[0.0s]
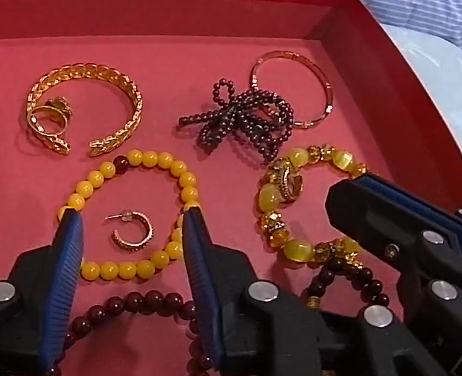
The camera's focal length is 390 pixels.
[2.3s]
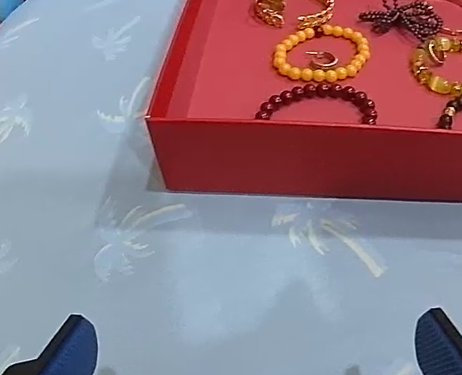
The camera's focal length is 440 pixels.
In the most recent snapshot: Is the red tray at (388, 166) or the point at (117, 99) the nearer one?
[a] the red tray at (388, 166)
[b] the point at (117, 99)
[a]

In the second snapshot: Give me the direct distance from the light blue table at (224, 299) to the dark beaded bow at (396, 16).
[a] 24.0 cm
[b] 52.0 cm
[a]

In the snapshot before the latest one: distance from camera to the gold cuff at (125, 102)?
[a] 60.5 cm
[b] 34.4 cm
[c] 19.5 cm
[c]

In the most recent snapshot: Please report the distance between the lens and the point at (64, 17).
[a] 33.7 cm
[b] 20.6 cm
[a]

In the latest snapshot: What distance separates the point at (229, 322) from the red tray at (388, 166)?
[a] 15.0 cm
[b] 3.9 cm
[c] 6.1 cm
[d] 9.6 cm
[d]

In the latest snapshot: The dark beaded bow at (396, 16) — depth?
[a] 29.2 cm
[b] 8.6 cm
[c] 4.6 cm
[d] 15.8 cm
[a]

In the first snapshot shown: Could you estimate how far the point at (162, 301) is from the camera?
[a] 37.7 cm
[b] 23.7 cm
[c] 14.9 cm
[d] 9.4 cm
[c]

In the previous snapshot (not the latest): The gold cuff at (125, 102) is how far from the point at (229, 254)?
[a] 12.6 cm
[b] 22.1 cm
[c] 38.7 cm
[a]

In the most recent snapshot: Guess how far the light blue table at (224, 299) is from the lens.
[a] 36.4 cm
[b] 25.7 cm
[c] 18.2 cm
[c]

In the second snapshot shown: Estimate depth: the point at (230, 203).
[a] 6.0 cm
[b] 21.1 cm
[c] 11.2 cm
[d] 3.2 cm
[b]

